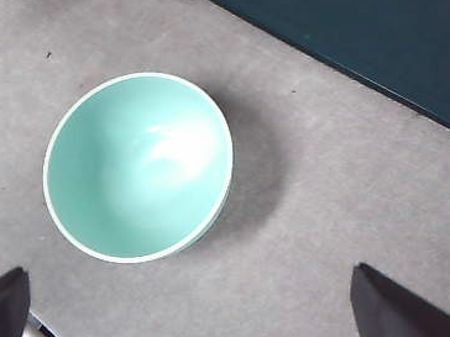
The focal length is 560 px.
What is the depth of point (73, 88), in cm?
43.0
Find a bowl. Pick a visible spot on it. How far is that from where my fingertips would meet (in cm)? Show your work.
Where the fingertips would meet: pixel (194, 283), depth ~ 12.3 cm
Bowl: pixel (137, 167), depth ~ 38.9 cm
Ahead = object depth - fingertip depth = 38.9 - 12.3 = 26.6 cm
Right of the fingertips ~ -3.8 cm
Down from the fingertips ~ -1.8 cm
Distance = sqrt(ahead**2 + right**2 + down**2) = sqrt(26.6**2 + (-3.8)**2 + (-1.8)**2) = 26.9 cm
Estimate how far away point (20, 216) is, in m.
0.41
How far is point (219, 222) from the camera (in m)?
0.37
